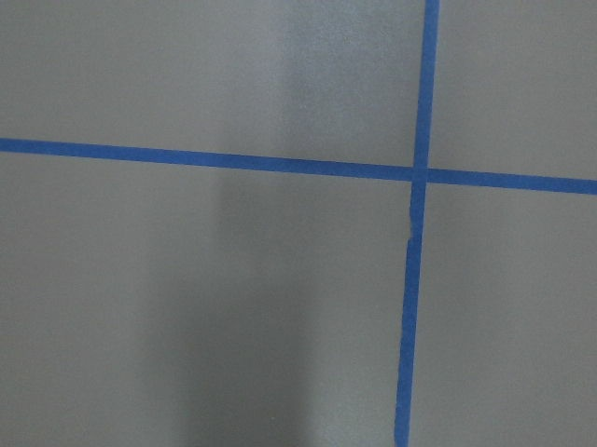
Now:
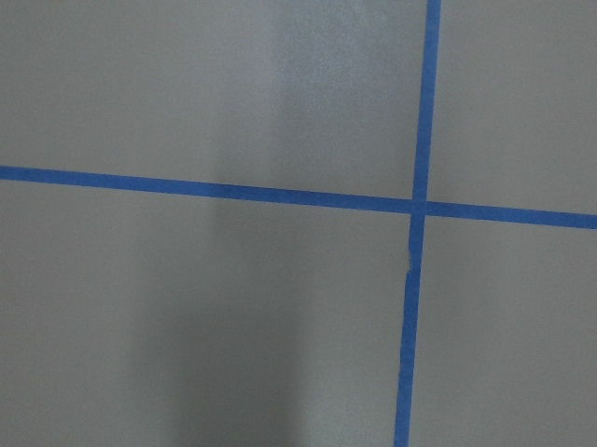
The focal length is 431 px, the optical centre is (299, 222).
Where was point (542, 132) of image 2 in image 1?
[544, 98]
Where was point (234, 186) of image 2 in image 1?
[236, 156]
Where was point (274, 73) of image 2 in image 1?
[274, 42]
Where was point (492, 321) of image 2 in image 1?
[494, 287]
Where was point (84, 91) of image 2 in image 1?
[87, 64]
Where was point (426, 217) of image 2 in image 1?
[428, 184]
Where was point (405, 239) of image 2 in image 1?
[406, 207]
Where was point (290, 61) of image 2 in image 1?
[290, 31]
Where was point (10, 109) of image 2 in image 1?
[15, 83]
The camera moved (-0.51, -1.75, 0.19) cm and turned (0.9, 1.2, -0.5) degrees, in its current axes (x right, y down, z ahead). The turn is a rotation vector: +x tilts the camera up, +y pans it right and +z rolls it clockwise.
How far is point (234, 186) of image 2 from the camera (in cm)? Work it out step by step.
In image 1: (236, 156)
Lens distortion: small
Corrected for the turn = (236, 156) rotated by (-0.9, -1.2, 0.5) degrees = (227, 162)
Parallax in y = 162 − 186 = -24 px
Pixels from centre = 162 − 222 = -60 px
Depth = (focal length × move down − pixels from centre × move ahead) / parallax = (431 × (-1.75) − (-60) × 0.19) / (-24) = (-754.25 − (-11.4)) / (-24) = -742.85 / (-24) = 31.0 cm
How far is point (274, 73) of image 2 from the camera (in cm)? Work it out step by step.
In image 1: (274, 42)
Lens distortion: small
Corrected for the turn = (274, 42) rotated by (-0.9, -1.2, 0.5) degrees = (267, 49)
Parallax in y = 49 − 73 = -24 px
Pixels from centre = 49 − 222 = -173 px
Depth = (focal length × move down − pixels from centre × move ahead) / parallax = (431 × (-1.75) − (-173) × 0.19) / (-24) = (-754.25 − (-32.87)) / (-24) = -721.38 / (-24) = 30.1 cm
